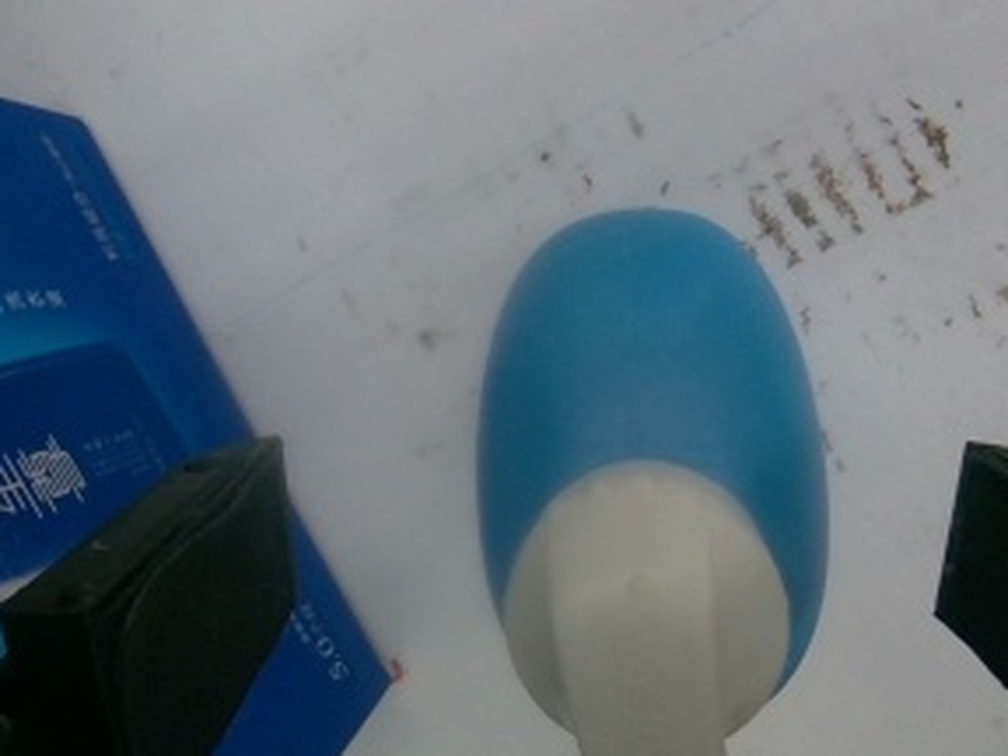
Would the blue box at (12, 383) be left of centre in a horizontally flipped copy of this image?
[A] no
[B] yes
[A] no

If you convert top-origin pixel y to y-up coordinates using y' = height - y, which has the larger y', the white cap at (645, 607) or the blue bottle at (649, 442)?
[A] the white cap
[B] the blue bottle
[B] the blue bottle

A person stands in front of the camera, facing it. Which of their hands, left or right, is farther from the blue box at (12, 383)?
[A] left
[B] right
[A] left

